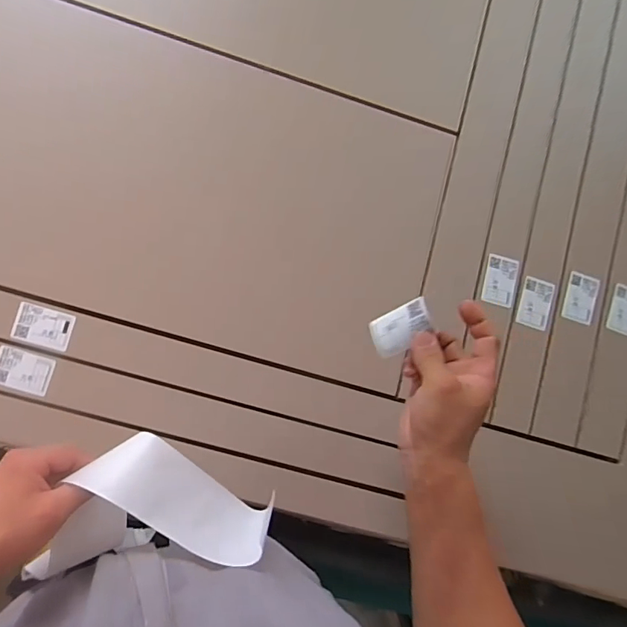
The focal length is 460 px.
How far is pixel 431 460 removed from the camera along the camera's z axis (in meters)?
0.400

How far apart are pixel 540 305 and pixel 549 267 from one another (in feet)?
0.162

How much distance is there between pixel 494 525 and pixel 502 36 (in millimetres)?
712

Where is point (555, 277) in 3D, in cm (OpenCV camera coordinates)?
(29.1, -4.2, 64.0)

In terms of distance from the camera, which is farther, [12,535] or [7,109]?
[7,109]

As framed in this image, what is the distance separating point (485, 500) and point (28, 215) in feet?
2.990

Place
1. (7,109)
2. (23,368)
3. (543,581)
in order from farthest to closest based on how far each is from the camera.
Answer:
1. (7,109)
2. (543,581)
3. (23,368)

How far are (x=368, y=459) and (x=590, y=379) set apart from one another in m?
0.326

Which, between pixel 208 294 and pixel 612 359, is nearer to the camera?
pixel 612 359

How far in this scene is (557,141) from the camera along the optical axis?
664 mm

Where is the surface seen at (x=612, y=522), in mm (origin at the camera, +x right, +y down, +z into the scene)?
(358, 261, 630)

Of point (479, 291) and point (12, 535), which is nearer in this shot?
point (12, 535)

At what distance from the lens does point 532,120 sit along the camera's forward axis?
0.647m

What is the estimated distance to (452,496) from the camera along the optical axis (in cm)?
39.4

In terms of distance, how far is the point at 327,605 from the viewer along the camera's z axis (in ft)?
1.059

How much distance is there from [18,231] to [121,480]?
0.611 metres

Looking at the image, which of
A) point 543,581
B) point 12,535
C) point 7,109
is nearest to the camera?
point 12,535

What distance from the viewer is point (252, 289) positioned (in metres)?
0.819

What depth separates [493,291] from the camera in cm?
61.5

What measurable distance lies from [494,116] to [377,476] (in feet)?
1.570

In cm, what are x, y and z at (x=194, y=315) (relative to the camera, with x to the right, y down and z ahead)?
(-22.8, 0.5, 83.1)

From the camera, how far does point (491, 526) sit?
2.591 feet

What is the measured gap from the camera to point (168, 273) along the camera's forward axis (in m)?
0.830
